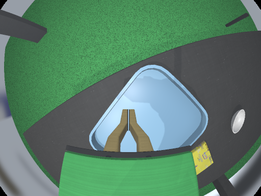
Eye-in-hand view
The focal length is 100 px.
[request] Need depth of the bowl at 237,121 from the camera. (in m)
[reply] 0.187 m
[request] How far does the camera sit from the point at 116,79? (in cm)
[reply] 20.6 cm
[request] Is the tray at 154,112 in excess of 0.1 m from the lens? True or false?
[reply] True
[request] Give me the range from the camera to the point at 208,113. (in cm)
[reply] 20.0 cm
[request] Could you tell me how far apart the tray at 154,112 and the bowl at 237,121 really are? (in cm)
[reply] 33.2 cm
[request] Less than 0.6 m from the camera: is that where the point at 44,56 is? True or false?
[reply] False
